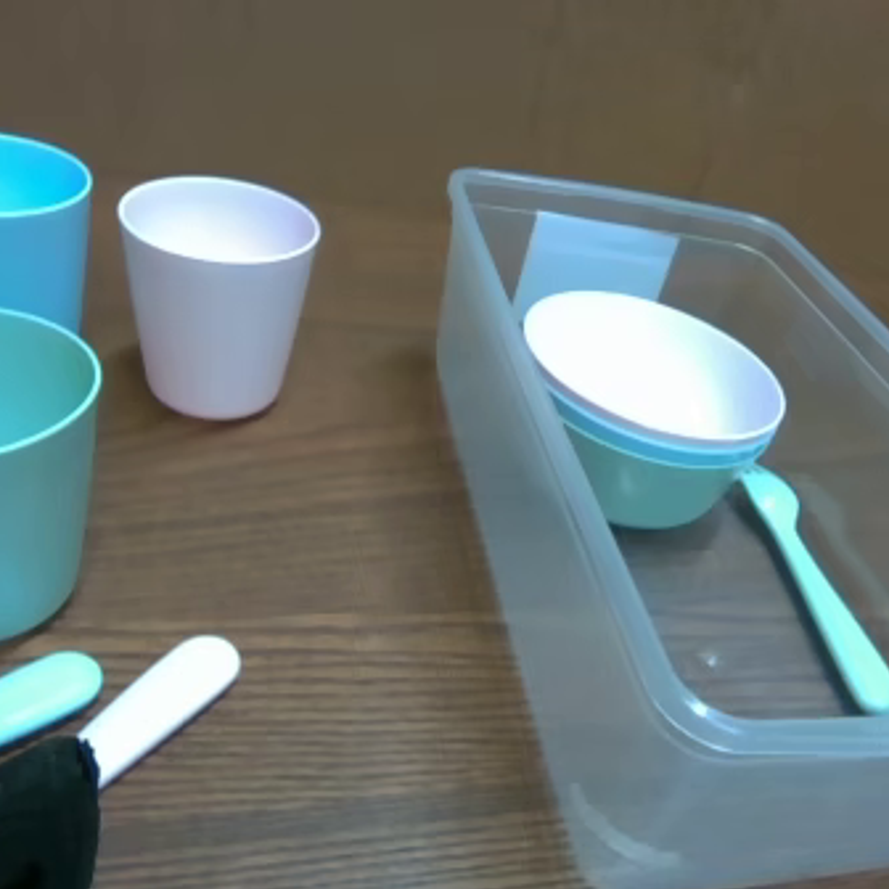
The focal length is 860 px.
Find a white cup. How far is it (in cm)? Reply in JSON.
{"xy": [218, 236], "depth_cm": 37.1}
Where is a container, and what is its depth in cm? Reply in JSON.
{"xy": [736, 784], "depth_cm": 19.9}
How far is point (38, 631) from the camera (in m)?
0.273
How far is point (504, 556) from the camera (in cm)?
31.4
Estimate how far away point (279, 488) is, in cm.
35.3
